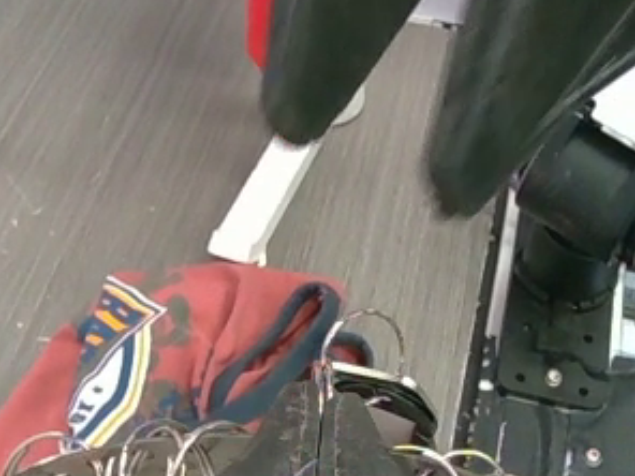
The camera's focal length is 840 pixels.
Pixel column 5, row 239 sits 23.2 in from the camera.
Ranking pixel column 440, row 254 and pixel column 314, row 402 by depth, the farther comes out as pixel column 440, row 254.
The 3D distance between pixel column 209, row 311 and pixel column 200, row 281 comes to 1.1 in.
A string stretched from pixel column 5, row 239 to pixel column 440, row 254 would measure 12.0 in.
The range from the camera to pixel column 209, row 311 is 20.2 in.
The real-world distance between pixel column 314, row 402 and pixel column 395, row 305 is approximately 16.9 in.
